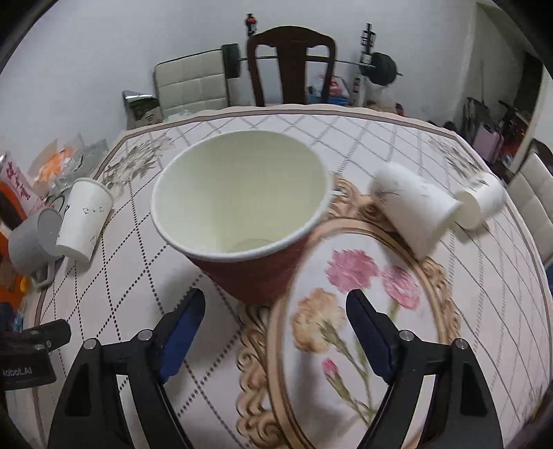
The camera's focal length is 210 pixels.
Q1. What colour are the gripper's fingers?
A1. Black or very dark grey.

Q2. Which is nearer to us in this shot, the spot at 443,181 or the point near 255,276?
A2. The point near 255,276.

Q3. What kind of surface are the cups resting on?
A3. They are on a table with a pale cover decorated with flowers and a diamond pattern.

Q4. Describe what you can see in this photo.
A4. A gripper with two dark fingers reaches over a table with a patterned, floral cover. A large cup-shaped object with a pale, rounded end is between the fingers, with white cups standing and lying elsewhere on the table. Chairs, a barbell and other household items are visible around and behind the table.

Q5. Please determine whether the point near 292,65 is closer to the camera than the spot at 307,125. (Y/N)
A5. N.

